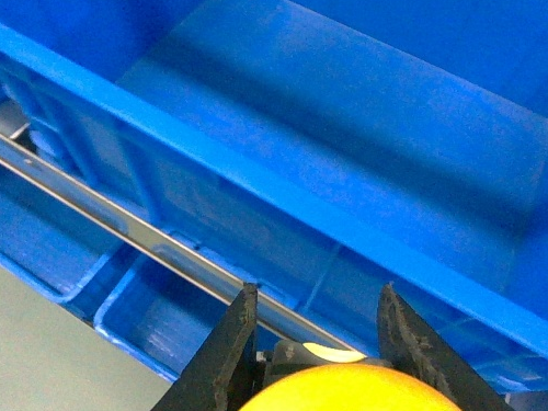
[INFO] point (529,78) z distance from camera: 403 mm
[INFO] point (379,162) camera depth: 417 mm
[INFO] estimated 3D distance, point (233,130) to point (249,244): 149 mm
